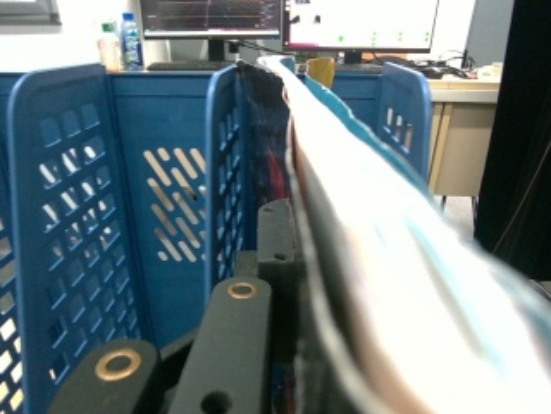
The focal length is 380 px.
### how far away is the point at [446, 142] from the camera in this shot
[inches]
Approximately 52.2 inches.

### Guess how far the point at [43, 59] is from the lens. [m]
Approximately 1.264 metres.

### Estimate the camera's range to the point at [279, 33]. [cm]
Approximately 156.0 centimetres.

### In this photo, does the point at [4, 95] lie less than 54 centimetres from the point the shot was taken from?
Yes.

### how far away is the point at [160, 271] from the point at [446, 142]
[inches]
Approximately 50.6 inches.

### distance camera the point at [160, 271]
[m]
Approximately 0.278 metres.

